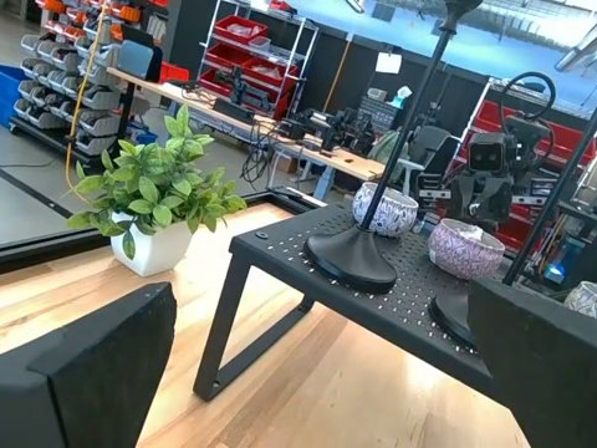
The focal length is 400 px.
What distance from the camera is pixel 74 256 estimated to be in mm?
415

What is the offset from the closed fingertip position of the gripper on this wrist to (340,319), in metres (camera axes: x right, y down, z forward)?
(0.043, 0.096, 0.381)

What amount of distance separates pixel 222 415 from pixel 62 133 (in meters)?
2.911

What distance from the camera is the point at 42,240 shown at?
0.392m

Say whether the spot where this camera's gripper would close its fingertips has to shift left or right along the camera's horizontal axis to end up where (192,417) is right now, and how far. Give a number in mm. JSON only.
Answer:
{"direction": "left", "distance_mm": 85}

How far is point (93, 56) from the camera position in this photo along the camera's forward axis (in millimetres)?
2248

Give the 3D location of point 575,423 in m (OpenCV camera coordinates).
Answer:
(0.050, 0.036, 0.073)

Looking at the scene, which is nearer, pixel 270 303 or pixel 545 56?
pixel 270 303

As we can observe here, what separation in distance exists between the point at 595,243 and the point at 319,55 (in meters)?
3.146

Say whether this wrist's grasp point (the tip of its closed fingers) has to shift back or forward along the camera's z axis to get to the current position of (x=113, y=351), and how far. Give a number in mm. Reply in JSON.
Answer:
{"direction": "back", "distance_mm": 36}

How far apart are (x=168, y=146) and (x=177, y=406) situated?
0.222 metres

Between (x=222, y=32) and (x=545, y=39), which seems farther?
(x=222, y=32)

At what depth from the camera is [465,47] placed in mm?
3609

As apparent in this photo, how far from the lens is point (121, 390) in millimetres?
76

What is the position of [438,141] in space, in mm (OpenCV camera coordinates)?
(1129, -668, 3279)

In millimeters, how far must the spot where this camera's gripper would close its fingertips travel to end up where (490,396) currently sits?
160

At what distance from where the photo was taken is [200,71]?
12.267ft

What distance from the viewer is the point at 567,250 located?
11.127ft

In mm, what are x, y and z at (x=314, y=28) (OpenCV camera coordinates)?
(164, -2089, 4302)

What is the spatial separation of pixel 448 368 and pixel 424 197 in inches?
15.77

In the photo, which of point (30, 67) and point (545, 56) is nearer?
point (30, 67)

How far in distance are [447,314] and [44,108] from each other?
305.3cm

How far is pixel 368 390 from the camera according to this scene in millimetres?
387

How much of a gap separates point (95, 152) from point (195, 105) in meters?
0.918

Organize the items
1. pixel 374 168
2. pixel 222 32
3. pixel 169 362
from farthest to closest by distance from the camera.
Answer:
pixel 222 32, pixel 374 168, pixel 169 362

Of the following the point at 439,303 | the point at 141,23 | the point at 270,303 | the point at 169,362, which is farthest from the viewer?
the point at 141,23

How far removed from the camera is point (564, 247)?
3.417 meters
